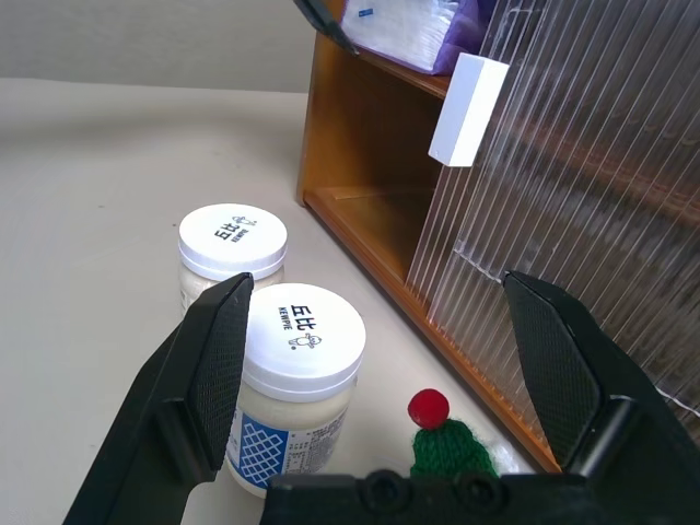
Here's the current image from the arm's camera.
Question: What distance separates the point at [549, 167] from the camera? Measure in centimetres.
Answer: The camera is 20.5 cm from the point at [549, 167].

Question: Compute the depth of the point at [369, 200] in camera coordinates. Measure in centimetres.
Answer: It's about 43.5 cm away.

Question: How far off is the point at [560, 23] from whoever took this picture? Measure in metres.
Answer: It's about 0.190 m away.

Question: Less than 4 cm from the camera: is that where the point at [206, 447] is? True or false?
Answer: false

